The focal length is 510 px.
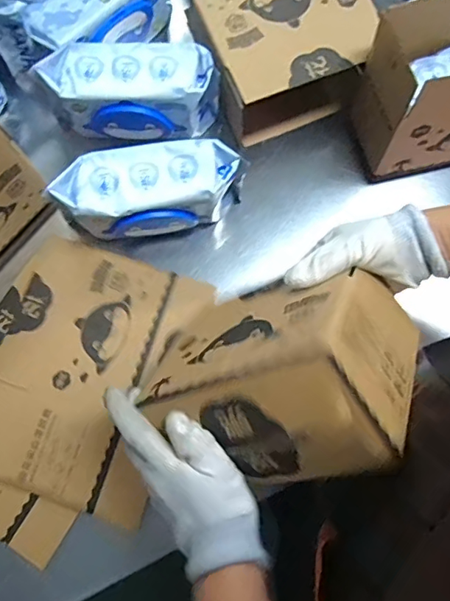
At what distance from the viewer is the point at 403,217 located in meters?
0.437

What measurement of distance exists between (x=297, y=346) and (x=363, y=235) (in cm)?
13.6

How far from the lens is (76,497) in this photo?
1.793 feet

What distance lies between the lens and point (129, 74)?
0.553 m

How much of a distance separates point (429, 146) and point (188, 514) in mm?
458

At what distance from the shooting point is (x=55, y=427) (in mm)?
559

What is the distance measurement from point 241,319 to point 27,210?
31.1 centimetres

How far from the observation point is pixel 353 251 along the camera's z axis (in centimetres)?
43.4

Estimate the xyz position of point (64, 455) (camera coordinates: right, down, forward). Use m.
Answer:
(-0.174, 0.168, 0.551)

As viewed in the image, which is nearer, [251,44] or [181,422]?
[181,422]

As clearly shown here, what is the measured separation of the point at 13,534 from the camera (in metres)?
0.541

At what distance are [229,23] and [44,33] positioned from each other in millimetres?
212

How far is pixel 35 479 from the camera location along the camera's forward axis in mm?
548

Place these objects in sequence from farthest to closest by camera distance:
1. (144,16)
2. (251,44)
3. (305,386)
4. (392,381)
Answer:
1. (144,16)
2. (251,44)
3. (392,381)
4. (305,386)

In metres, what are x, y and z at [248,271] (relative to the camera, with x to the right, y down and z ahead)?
(0.028, -0.036, 0.618)

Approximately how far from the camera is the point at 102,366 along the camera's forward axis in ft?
1.894

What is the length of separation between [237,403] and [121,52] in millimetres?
421

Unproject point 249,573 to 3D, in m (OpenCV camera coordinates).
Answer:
(0.017, 0.192, 0.368)

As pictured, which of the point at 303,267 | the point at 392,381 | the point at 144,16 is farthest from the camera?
the point at 144,16

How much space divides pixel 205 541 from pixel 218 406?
3.82 inches

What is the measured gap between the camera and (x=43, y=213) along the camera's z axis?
2.076ft

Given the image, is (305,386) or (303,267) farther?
(303,267)

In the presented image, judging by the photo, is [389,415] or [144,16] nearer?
[389,415]
